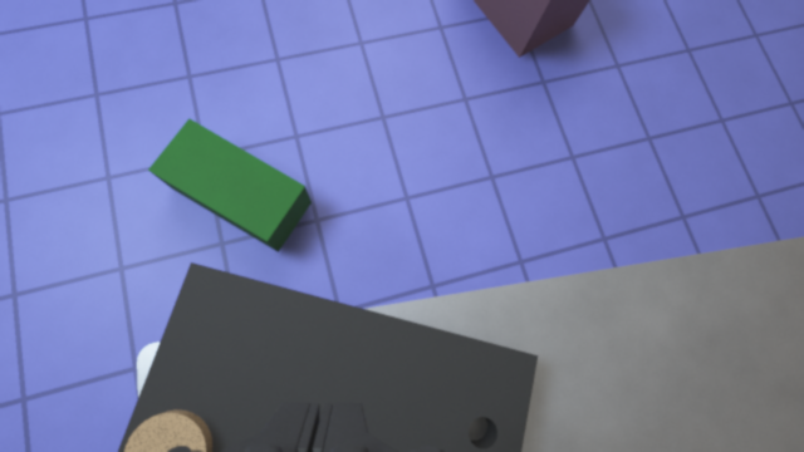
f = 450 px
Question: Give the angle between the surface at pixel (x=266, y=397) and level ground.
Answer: 0°.

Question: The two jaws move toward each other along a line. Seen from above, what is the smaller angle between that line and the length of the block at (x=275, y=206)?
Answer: 30°.

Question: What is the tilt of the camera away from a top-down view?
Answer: 15°.

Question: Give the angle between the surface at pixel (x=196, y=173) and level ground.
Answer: 0°.

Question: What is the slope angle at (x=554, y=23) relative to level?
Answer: 90°.

